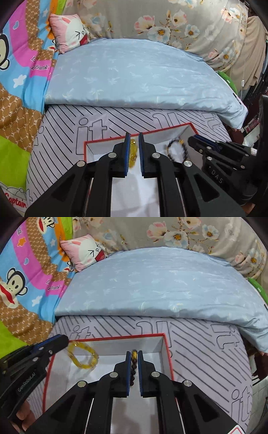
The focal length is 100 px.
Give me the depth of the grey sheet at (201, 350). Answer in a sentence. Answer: From the lens, the grey sheet at (201, 350) is about 0.193 meters away.
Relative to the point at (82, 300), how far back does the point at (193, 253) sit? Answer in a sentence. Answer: The point at (193, 253) is farther from the camera than the point at (82, 300) by 0.249 meters.
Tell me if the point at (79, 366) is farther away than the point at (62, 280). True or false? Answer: False.
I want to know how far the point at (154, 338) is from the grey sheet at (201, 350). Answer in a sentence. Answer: The real-world distance between the point at (154, 338) and the grey sheet at (201, 350) is approximately 0.120 meters.
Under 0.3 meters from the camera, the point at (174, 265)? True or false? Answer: False.
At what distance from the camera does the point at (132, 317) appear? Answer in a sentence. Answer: In this image, the depth of the point at (132, 317) is roughly 0.285 meters.
